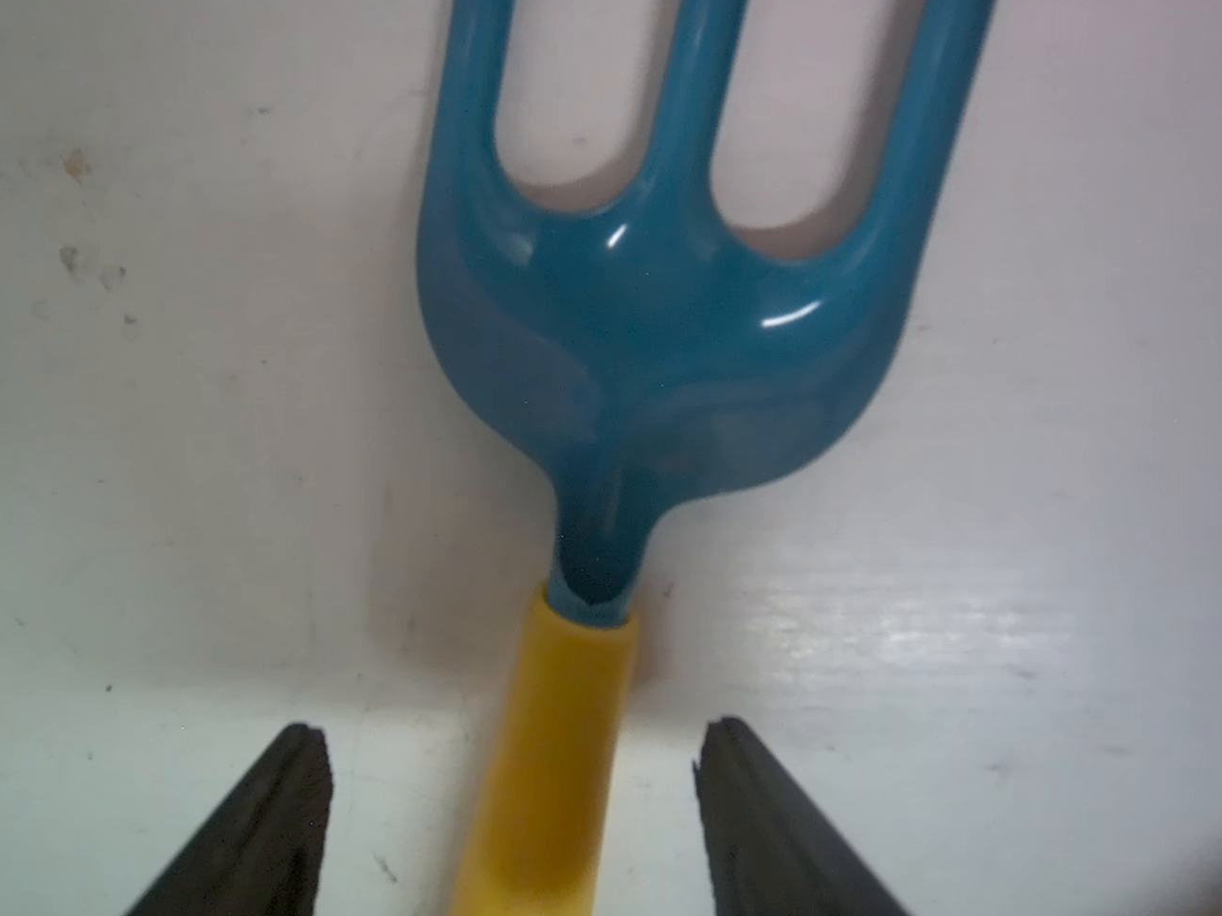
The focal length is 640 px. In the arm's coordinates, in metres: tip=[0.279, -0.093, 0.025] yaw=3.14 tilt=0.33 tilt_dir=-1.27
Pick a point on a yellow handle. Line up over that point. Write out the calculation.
Yellow handle: pixel (525, 884)
Spot straight below the gripper: (517, 750)
Offset right in the image ≈ 0.002 m
Offset up in the image ≈ -0.016 m
Image right, in the arm's axes = (cos(yaw), sin(yaw)) = (cos(3.14), sin(3.14)) = (-1.000, 0.002)
Image up, in the arm's axes = (-sin(yaw), cos(yaw)) = (-0.002, -1.000)
Move = offset right × image right + offset up × image up = 0.002 × (-1.000, 0.002) + (-0.016) × (-0.002, -1.000) = (-0.002, 0.016) m
Goal = tip + move = (0.279, -0.093) + (-0.002, 0.016) = (0.277, -0.077) m
Length of the move = √((-0.002)² + 0.016²) = 0.016 m
Lined up to begin with (within 0.02 m)? 0.016 < 0.02, so yes
